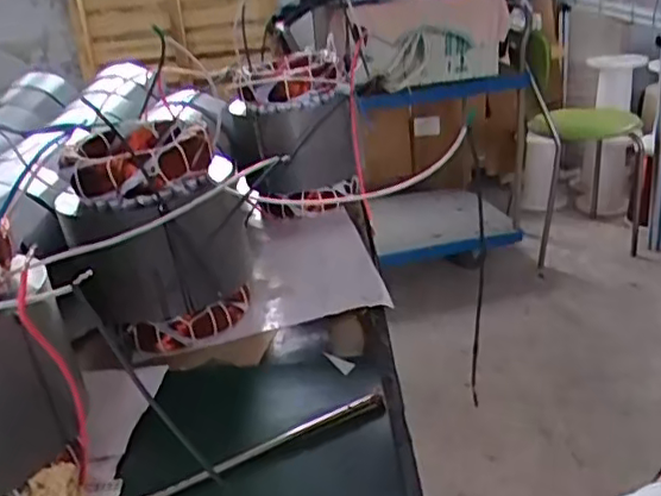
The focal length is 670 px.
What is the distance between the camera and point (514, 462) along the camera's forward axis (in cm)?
153.1

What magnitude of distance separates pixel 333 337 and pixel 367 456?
15.3 centimetres

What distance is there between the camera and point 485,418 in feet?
5.322

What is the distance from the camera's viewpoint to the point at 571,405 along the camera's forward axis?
1.654m

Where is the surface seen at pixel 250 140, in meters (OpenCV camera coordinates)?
(-0.101, -0.135, 0.837)

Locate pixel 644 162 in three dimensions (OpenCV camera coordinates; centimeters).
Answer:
(117.2, -31.9, 248.4)

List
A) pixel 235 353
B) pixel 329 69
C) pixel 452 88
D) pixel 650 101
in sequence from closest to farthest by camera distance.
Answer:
pixel 235 353
pixel 329 69
pixel 452 88
pixel 650 101

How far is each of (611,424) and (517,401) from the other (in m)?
0.221

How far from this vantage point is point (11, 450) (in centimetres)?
40.0

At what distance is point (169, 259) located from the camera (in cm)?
55.0

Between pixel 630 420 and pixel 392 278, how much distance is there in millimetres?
808

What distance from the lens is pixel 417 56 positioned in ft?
7.083

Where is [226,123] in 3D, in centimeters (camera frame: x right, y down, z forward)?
(-13.2, -15.8, 84.1)

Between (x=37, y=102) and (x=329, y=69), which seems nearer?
(x=329, y=69)

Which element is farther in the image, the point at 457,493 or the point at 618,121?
the point at 618,121

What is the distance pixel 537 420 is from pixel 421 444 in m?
0.306

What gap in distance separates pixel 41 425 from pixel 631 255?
8.127ft

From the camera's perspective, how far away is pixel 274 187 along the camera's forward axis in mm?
841

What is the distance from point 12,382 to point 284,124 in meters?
0.492

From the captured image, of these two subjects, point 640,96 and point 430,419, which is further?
point 640,96

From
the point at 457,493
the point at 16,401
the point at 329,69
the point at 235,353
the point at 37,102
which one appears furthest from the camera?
the point at 457,493

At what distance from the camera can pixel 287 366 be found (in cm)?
55.0

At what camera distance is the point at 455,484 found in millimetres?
1463
